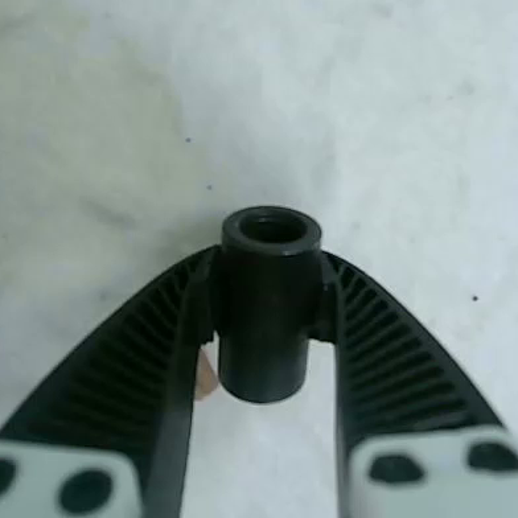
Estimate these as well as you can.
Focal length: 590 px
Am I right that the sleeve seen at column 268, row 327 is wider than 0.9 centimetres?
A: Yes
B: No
A
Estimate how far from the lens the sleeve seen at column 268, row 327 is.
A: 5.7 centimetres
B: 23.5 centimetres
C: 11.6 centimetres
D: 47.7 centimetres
C
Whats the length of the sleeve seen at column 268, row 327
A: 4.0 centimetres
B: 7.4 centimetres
A
